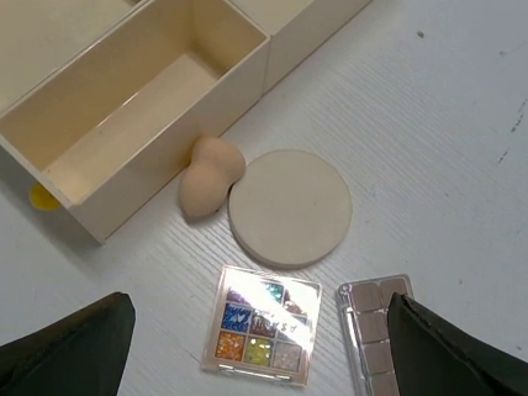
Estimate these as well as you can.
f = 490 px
To move the long brown palette at (379,375) onto the spot of the multicoloured palette at (262,326) by the shortest path, which way does it go in the image, right or left?
left

If a waterline drawn on the image rose steadily from its bottom edge, which of the round puff or the long brown palette at (379,375) would it reach first?
the long brown palette

Splitting the image with a vertical line between the round puff and the beige sponge, is the round puff in the left or right part?
right

Ranked by vertical place in the image, with rank 1 nearest the top edge, which of the multicoloured palette at (262,326) or the beige sponge has the lower-numbered rank?
the beige sponge

A list of the two items meant to run from right to left was accidentally written left to right. Which item heads that mistaken list, the beige sponge or the long brown palette at (379,375)?
the beige sponge

